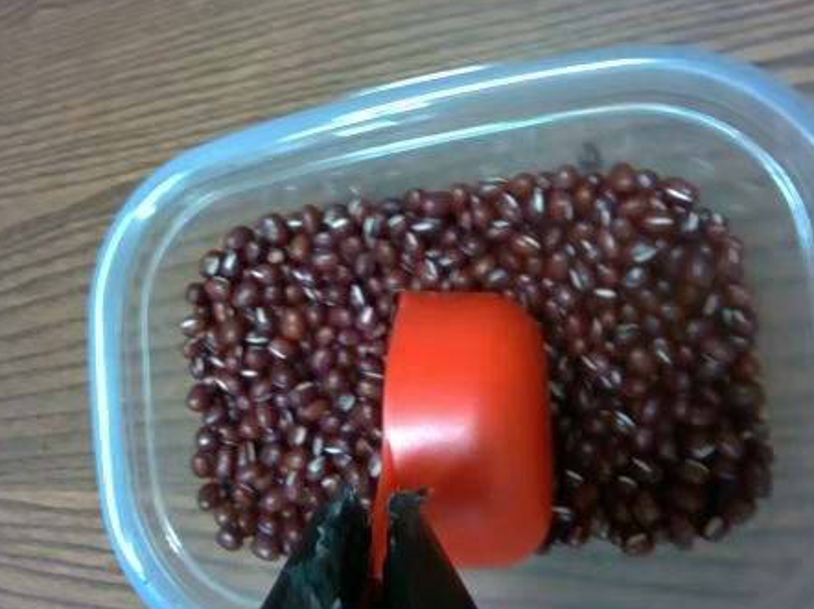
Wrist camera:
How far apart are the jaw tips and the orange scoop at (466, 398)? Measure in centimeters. The gap is 3.3 cm.
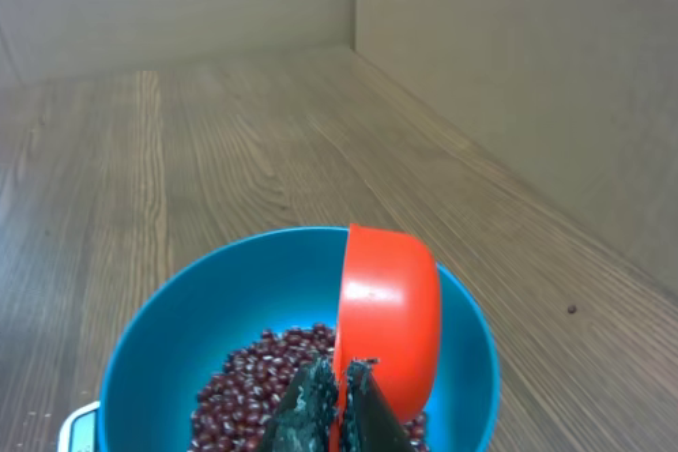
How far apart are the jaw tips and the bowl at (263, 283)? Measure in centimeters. The gap is 17.9 cm.
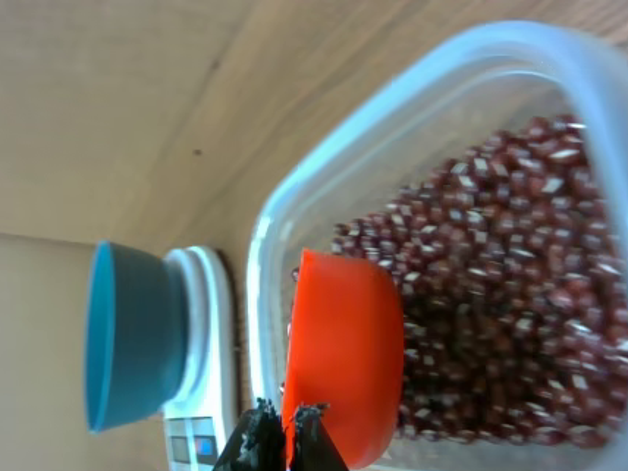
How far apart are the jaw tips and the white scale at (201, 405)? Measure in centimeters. The gap is 32.9 cm.
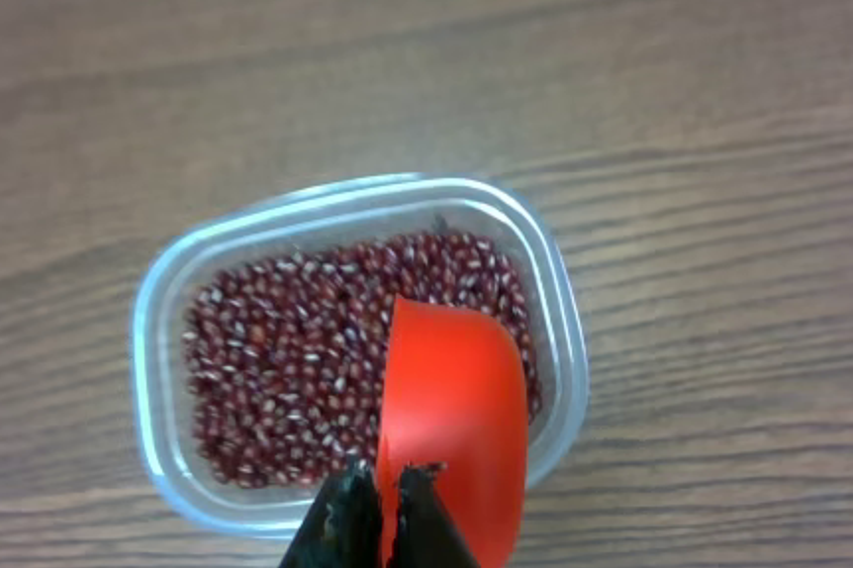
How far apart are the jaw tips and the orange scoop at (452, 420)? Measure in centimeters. The gap is 2.3 cm.
